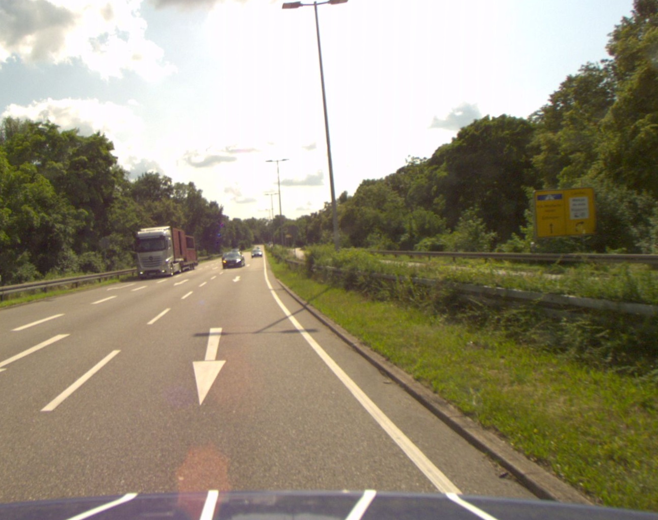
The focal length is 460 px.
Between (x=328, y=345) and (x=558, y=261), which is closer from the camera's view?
(x=328, y=345)

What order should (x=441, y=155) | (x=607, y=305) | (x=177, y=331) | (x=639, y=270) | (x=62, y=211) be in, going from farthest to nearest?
(x=441, y=155), (x=62, y=211), (x=639, y=270), (x=177, y=331), (x=607, y=305)

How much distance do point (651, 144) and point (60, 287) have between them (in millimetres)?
30742

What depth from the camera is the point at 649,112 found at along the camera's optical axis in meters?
30.0

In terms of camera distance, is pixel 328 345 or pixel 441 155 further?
pixel 441 155

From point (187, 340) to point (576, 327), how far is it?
236 inches

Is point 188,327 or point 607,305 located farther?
point 188,327

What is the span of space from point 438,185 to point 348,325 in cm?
6192

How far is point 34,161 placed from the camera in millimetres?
32992

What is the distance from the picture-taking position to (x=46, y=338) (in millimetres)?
8935

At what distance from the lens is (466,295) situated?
329 inches

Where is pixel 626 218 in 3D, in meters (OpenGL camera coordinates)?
(13.84, 2.00, -27.15)

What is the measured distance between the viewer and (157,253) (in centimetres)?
3279

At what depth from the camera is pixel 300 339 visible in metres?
8.89

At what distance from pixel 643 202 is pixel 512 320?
2106cm

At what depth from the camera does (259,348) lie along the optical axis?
7.99 metres

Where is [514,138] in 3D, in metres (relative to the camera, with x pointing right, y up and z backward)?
(20.64, 14.42, -62.52)

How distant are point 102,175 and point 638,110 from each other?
3706 centimetres

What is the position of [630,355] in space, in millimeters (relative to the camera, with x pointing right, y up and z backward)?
(2700, -903, -5245)

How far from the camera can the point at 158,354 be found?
7453 mm

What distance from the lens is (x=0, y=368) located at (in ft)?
20.9

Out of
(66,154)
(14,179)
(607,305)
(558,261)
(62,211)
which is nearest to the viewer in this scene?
(607,305)

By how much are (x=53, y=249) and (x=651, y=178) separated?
117ft
